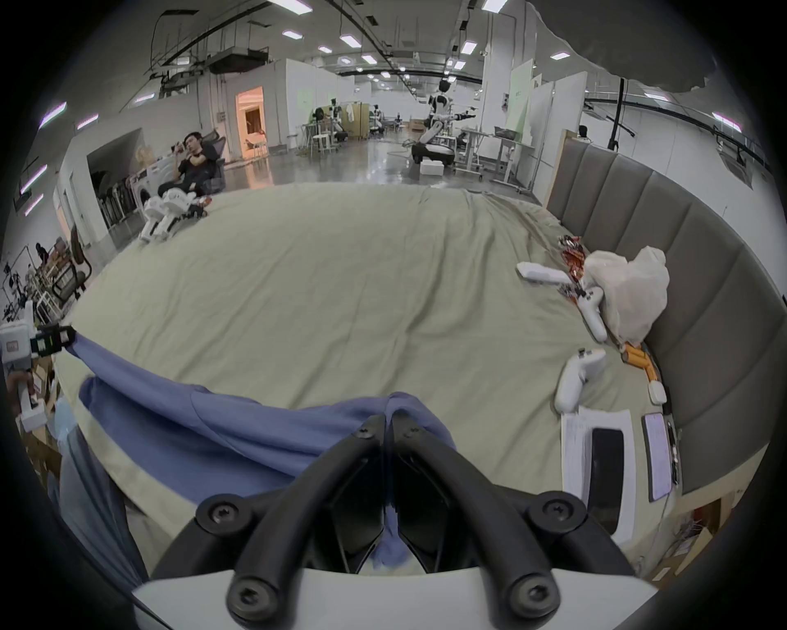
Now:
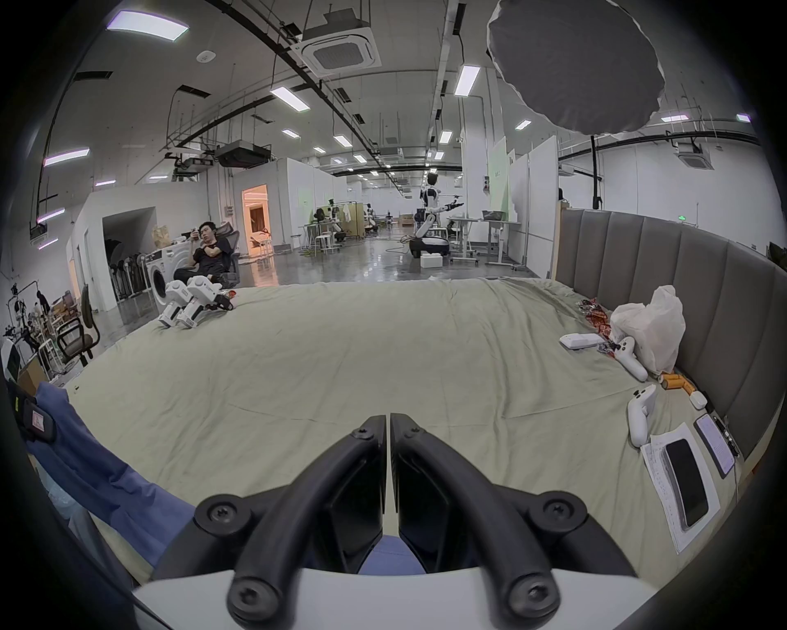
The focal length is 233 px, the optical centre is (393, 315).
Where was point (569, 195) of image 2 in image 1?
[594, 136]
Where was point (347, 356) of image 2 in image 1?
[288, 254]
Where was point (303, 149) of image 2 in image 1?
[305, 49]
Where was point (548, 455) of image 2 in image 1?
[442, 384]
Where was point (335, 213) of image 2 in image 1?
[337, 113]
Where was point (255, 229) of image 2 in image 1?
[250, 131]
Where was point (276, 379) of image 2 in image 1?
[222, 277]
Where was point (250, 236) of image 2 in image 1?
[244, 139]
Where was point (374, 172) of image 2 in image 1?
[385, 74]
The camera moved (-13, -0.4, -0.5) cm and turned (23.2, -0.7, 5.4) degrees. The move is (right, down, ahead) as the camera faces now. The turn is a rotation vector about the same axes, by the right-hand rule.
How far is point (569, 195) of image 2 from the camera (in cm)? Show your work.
In image 1: (594, 136)
Lens distortion: too large to triangulate
Depth ≈ 530.8 cm
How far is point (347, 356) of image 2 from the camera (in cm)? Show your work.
In image 1: (288, 254)
Lens distortion: too large to triangulate
Depth ≈ 48.9 cm
